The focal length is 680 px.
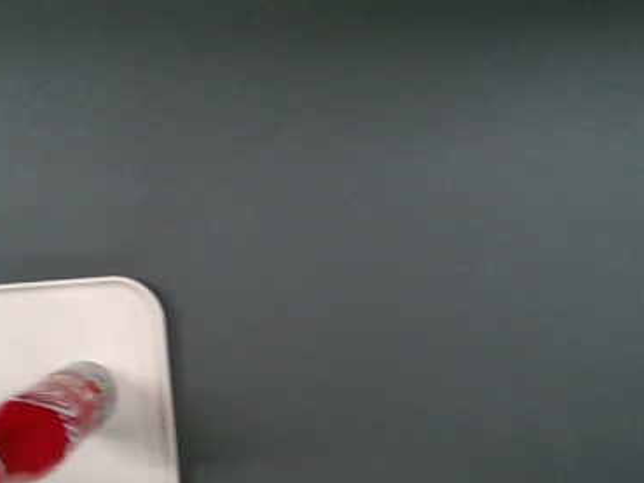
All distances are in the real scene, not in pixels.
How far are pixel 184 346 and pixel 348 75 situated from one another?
222 mm

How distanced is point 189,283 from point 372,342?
13.7 cm

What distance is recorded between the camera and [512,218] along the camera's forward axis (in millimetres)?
488

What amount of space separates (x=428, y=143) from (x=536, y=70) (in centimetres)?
8.9

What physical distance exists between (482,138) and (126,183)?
25.1 centimetres

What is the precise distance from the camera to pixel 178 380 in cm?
47.3

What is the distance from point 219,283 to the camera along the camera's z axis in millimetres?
475

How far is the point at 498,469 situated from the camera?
487mm

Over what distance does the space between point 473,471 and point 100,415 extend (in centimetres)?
26.9

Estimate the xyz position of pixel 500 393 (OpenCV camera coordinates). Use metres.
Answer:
(0.128, 0.110, 0.487)

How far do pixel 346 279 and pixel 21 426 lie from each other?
0.778 feet

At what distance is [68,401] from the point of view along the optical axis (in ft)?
1.265

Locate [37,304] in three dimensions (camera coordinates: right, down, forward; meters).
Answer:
(-0.204, 0.045, 0.465)

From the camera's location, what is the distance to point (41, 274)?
46.7cm

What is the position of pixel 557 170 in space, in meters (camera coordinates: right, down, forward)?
(0.163, -0.049, 0.490)

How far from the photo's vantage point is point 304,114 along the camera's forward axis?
0.479 metres

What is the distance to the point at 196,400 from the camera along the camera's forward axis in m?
0.474

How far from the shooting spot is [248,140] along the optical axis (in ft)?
1.563
